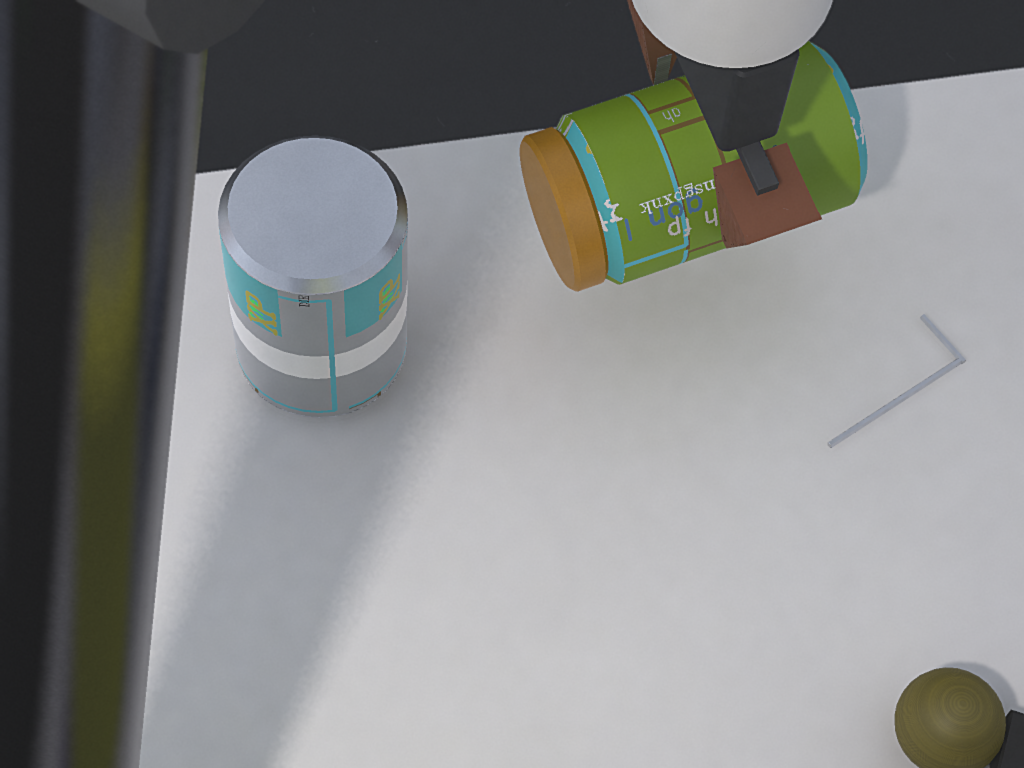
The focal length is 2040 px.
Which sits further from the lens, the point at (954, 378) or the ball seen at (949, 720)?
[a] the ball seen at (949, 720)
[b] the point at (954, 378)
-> b
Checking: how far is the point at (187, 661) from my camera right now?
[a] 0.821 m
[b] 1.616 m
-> a
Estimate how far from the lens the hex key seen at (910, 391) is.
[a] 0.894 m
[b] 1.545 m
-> a
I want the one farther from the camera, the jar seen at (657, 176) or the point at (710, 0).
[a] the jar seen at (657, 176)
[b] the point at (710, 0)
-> a
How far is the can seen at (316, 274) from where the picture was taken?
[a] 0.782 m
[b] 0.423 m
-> a
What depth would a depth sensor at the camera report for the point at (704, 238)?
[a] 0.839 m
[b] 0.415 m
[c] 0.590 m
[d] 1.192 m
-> a
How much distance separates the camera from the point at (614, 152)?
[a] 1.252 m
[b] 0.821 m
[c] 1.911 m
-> b
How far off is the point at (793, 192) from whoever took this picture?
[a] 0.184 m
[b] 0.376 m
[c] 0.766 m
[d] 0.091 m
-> c
